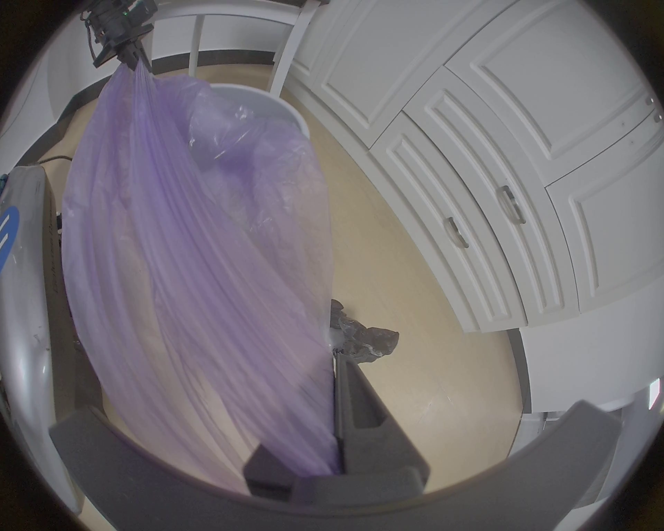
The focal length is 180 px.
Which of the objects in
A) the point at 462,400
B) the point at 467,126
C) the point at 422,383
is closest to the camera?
the point at 467,126

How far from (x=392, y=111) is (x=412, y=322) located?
0.649 m

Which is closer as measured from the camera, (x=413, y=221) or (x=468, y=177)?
(x=468, y=177)

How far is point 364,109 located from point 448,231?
484mm

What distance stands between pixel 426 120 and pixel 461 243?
0.381 m

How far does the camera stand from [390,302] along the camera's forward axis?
492mm

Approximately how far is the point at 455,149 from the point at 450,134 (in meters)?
0.041

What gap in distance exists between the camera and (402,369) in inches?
17.41

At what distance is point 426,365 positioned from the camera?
49.3 centimetres

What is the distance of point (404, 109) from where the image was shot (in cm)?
39.4

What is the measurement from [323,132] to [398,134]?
31.0cm

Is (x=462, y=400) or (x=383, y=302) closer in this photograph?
(x=383, y=302)

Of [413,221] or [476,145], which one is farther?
[413,221]

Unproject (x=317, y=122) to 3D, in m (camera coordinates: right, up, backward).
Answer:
(-0.058, 0.590, -0.613)

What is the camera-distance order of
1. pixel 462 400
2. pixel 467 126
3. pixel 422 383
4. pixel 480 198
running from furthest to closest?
pixel 462 400, pixel 422 383, pixel 480 198, pixel 467 126

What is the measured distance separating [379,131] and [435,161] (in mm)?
207

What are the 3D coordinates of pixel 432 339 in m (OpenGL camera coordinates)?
(0.342, -0.252, -0.538)

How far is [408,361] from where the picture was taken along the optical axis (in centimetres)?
46.2

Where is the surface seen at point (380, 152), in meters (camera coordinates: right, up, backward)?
(0.162, 0.379, -0.531)

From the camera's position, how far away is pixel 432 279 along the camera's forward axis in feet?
2.067

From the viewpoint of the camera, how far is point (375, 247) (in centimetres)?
52.9

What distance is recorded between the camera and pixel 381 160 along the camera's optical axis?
0.540 metres

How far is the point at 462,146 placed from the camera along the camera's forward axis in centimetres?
34.9
